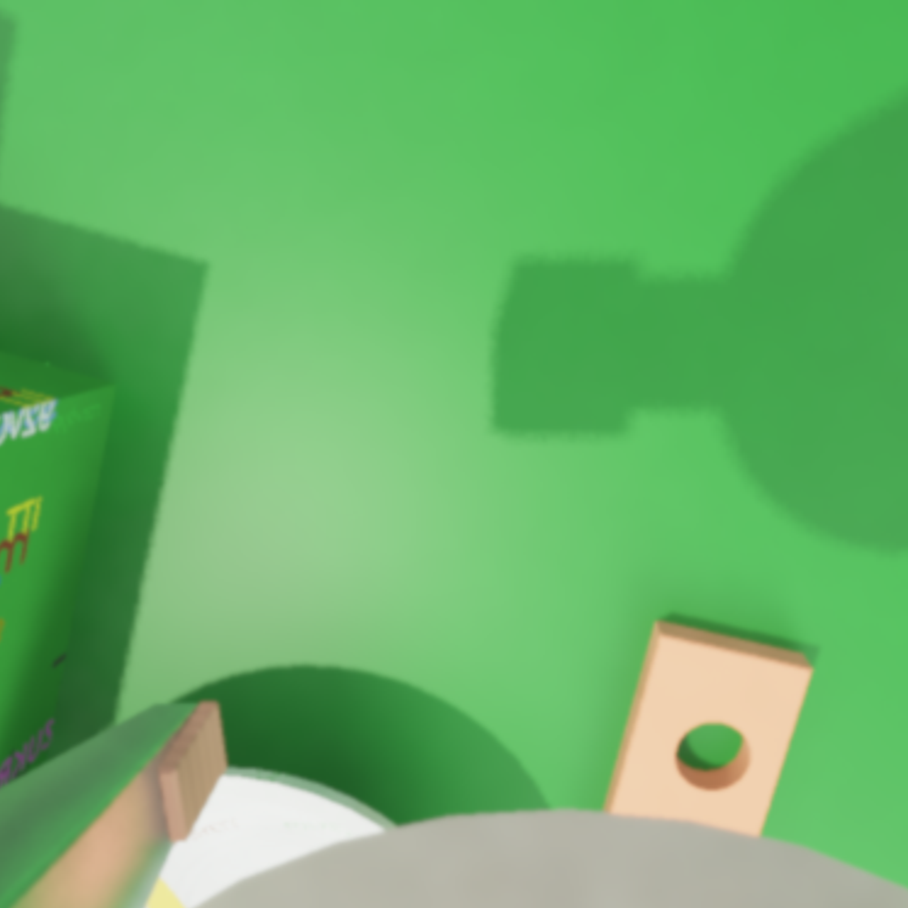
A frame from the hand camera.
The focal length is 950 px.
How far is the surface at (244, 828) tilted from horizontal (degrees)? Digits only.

32

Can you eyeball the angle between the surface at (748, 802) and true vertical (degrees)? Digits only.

90

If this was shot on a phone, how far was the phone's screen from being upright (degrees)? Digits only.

77

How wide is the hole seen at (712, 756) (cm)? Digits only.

1.8

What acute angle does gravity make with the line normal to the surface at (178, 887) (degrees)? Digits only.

30

